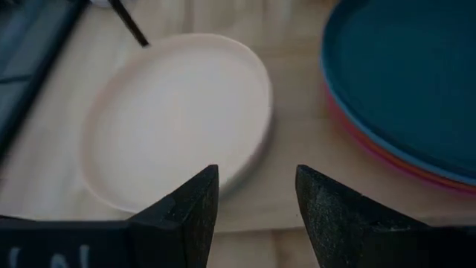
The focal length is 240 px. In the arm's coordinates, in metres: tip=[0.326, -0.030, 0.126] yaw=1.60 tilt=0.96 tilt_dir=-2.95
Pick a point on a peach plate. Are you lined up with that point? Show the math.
Peach plate: pixel (175, 118)
Where the gripper would land if lowered straight down: (278, 224)
Offset right in the image: about -0.091 m
Offset up in the image: about 0.101 m
Image right, in the arm's axes = (cos(yaw), sin(yaw)) = (cos(1.60), sin(1.60)) = (-0.029, 1.000)
Image up, in the arm's axes = (-sin(yaw), cos(yaw)) = (-1.000, -0.029)
Move = offset right * image right + offset up * image up = -0.091 * (-0.029, 1.000) + 0.101 * (-1.000, -0.029) = (-0.098, -0.094) m
New position = tip + move = (0.326, -0.030) + (-0.098, -0.094) = (0.228, -0.124) m
Length of the move = sqrt((-0.098)^2 + (-0.094)^2) = 0.136 m
Lined up (within 0.02 m)? 0.136 >= 0.02, so no
